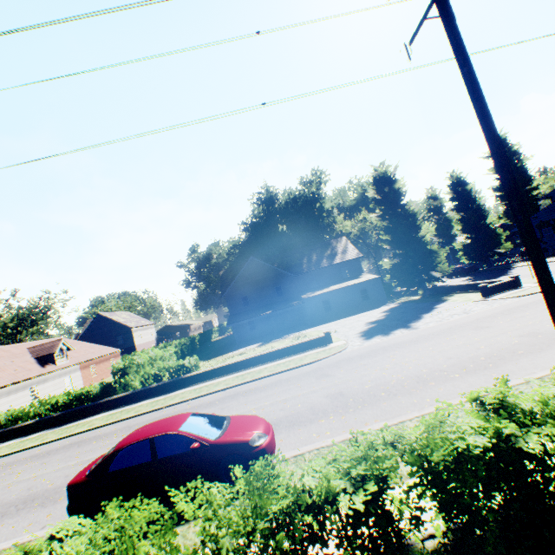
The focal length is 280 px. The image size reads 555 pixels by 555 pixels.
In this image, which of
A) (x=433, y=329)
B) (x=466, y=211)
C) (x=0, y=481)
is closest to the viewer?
(x=0, y=481)

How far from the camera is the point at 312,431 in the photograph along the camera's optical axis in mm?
8133

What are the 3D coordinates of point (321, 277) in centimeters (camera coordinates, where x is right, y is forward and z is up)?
(634, 4016, -6)

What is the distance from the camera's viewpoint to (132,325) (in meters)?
53.9

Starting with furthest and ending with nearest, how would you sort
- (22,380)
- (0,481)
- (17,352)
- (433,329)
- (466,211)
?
(466,211)
(17,352)
(22,380)
(433,329)
(0,481)

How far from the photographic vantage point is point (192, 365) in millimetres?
19734

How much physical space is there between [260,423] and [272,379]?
774 centimetres

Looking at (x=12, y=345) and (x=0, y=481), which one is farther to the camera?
(x=12, y=345)

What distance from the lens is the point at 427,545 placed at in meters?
3.83

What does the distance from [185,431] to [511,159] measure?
78.4 meters

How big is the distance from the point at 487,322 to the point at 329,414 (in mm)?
10498

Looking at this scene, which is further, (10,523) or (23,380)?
(23,380)

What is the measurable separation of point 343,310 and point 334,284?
427cm

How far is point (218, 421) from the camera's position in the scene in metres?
7.64

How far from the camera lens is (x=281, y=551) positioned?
124 inches

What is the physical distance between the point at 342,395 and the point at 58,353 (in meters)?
40.4

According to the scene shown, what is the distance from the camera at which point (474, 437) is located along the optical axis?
10.4 feet

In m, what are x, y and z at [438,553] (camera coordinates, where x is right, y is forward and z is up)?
(1.90, 3.27, -3.26)

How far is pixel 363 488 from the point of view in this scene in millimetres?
3211

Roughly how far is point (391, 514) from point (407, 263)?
3021 centimetres

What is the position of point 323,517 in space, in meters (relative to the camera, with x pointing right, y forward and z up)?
(0.50, 3.00, -2.59)

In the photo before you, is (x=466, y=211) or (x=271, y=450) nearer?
(x=271, y=450)

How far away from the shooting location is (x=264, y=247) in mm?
54062
